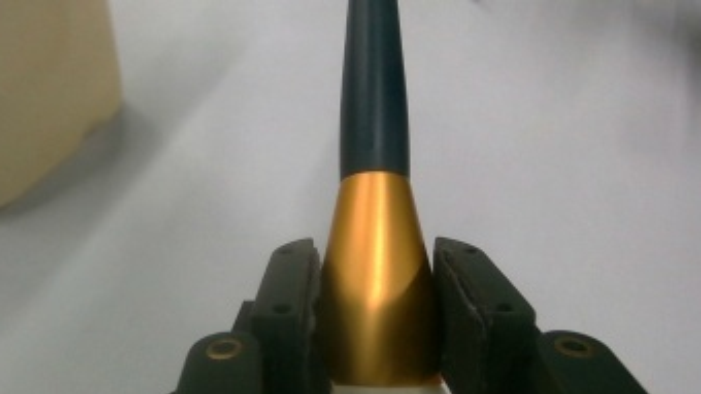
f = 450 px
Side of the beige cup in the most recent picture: left.
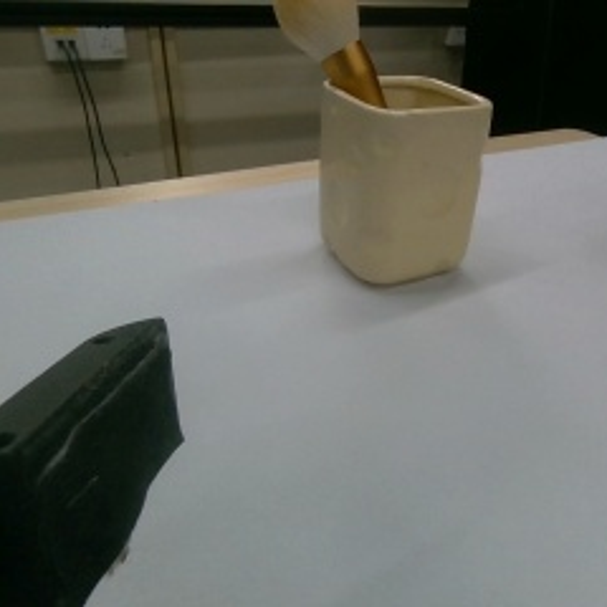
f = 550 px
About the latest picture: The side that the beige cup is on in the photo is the right.
